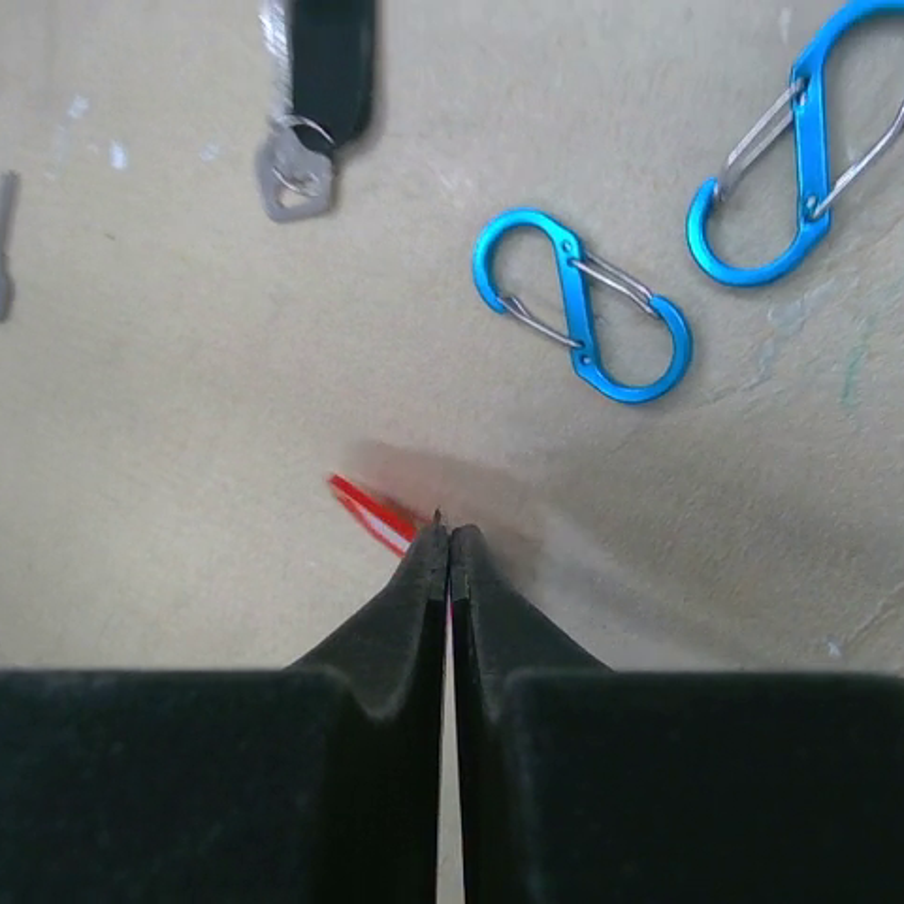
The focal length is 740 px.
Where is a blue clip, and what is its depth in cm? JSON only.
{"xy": [575, 264], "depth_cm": 14.7}
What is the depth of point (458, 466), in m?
0.178
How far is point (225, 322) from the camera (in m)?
0.206
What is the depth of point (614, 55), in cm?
14.1
